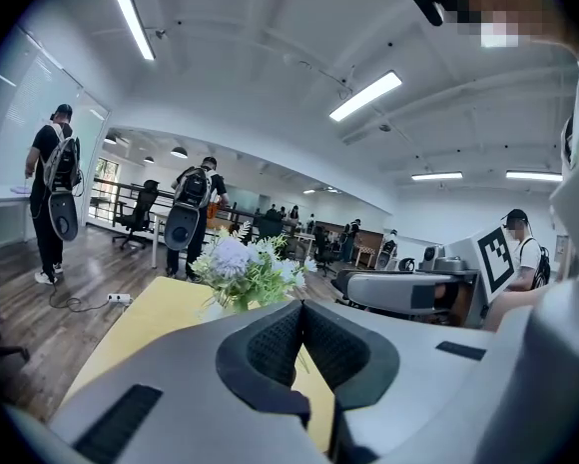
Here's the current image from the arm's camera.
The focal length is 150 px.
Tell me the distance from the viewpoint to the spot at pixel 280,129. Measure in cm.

320.6 cm.

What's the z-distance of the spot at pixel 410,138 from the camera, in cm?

259.8 cm.

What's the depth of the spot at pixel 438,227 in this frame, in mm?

3438 mm.

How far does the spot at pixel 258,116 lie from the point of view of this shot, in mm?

2979 mm.

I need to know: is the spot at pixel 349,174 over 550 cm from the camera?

No.

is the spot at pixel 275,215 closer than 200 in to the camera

Yes.

